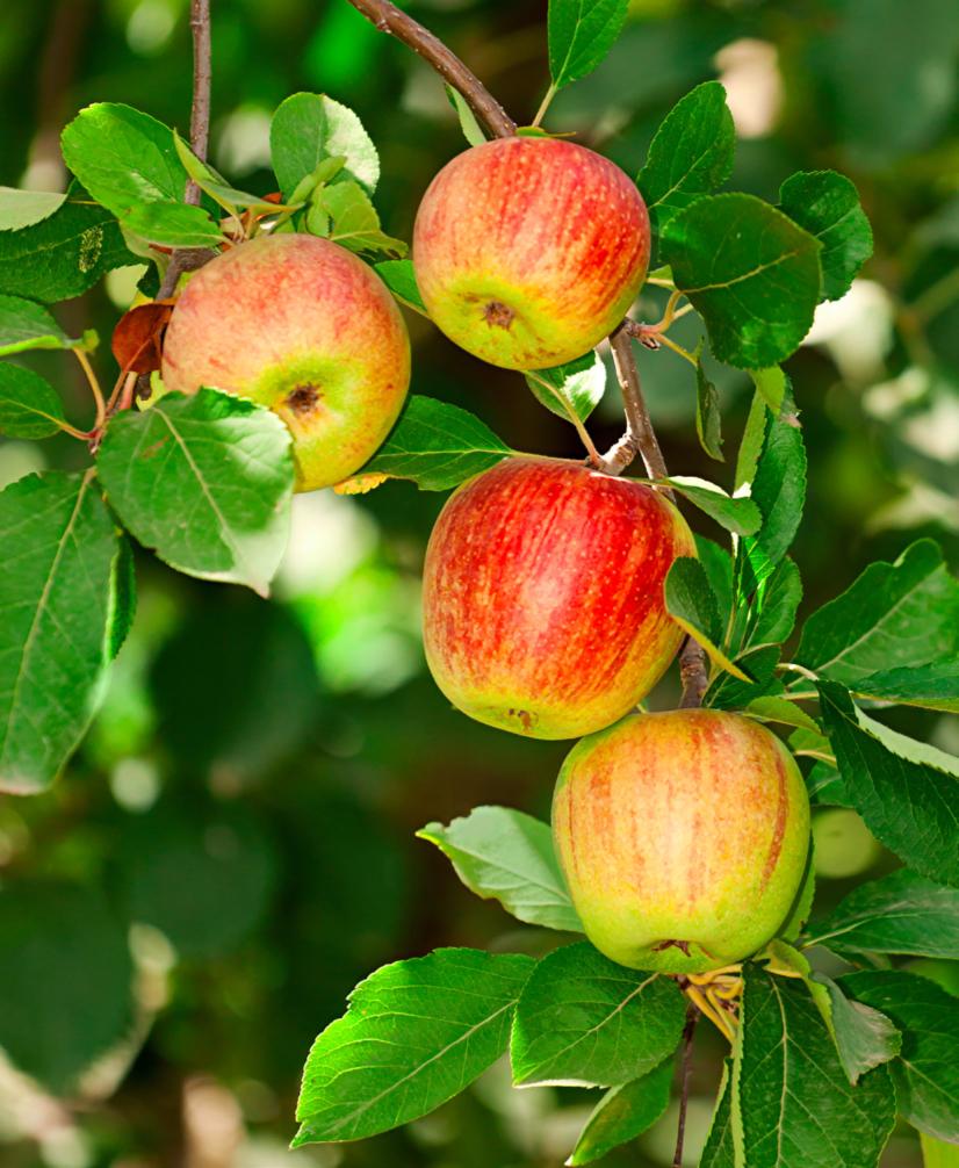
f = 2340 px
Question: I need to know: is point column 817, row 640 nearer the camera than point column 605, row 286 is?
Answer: No.

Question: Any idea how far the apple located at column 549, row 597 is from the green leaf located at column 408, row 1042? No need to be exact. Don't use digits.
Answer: Thirteen centimetres.

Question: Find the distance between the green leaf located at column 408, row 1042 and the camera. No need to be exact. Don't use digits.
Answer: Sixty-three centimetres.

